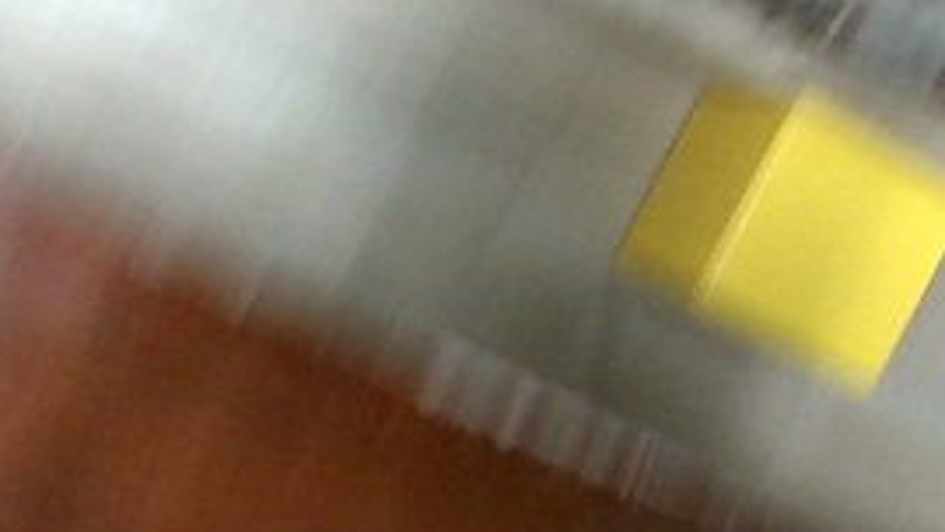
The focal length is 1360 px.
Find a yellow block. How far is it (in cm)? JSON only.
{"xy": [792, 222], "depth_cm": 30.2}
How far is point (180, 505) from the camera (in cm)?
23.1
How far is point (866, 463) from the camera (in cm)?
36.3
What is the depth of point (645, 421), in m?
0.354
